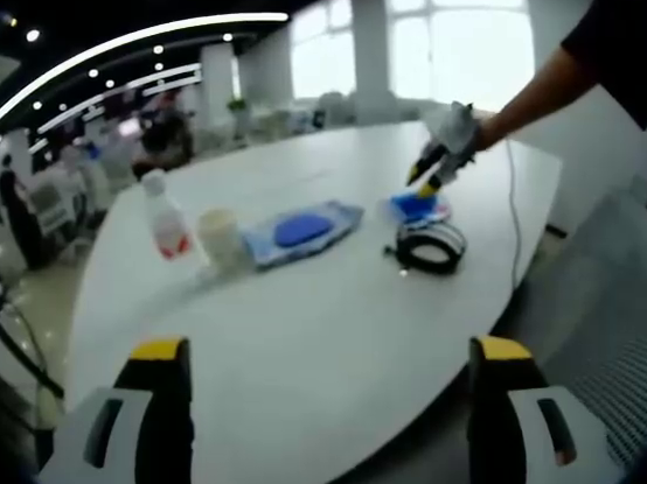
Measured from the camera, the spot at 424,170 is 42.9 centimeters away.
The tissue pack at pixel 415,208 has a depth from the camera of 45.3 centimeters.
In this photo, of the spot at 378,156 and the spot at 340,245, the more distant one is the spot at 378,156.
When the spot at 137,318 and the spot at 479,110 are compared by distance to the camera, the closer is the spot at 137,318.
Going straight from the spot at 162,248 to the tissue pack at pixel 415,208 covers 43.3 centimeters.
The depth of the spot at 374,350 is 24.5 centimeters.
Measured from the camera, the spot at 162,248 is 28.4 centimeters away.
